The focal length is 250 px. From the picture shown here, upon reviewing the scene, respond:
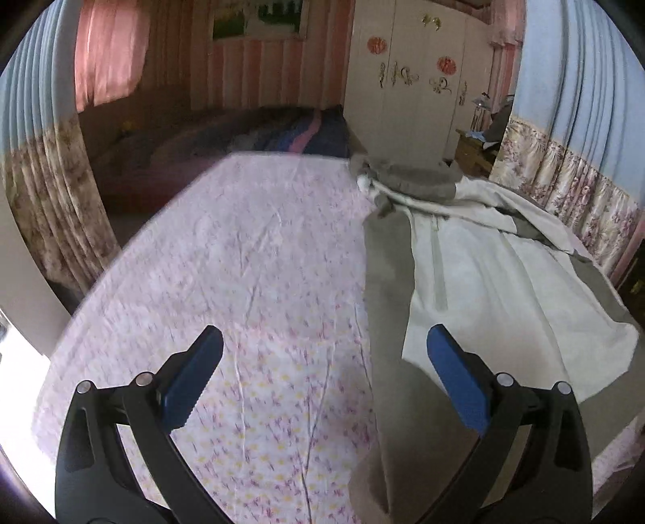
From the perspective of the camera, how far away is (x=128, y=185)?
4.328 feet

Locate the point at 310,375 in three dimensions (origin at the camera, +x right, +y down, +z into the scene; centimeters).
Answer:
(-0.9, 8.9, 17.4)

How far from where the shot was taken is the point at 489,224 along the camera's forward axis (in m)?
0.353

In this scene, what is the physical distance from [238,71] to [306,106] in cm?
104.5

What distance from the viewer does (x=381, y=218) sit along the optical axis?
0.339 m

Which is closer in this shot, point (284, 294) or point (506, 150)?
point (284, 294)

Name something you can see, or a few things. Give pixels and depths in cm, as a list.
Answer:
- white wardrobe (415, 81): 193.2 cm
- large garment (484, 282): 25.3 cm
- bed (258, 282): 24.4 cm

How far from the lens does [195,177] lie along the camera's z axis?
130.4 centimetres

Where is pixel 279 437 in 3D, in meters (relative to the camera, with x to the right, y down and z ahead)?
(-0.029, 0.120, 0.134)

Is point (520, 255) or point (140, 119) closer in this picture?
point (520, 255)

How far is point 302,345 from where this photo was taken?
194mm

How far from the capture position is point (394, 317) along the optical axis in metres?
0.209

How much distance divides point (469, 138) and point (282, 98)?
7.412 feet

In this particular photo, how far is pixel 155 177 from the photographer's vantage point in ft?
4.236

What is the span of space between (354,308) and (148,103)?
10.240ft

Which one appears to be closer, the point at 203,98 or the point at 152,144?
the point at 152,144

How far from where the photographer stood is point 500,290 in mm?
241

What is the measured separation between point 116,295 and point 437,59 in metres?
2.932
